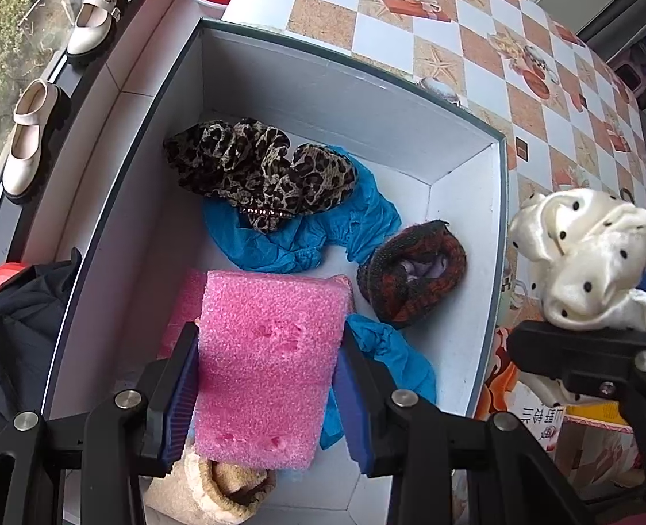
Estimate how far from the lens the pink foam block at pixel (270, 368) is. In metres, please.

0.105 metres

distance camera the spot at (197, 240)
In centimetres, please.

22.9 centimetres

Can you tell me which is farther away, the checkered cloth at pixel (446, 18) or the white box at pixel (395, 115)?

the checkered cloth

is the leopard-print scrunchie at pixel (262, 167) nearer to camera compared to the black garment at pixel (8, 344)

yes

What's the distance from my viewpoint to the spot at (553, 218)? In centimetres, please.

8.6 centimetres

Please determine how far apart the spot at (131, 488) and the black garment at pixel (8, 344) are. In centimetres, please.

43.3 centimetres

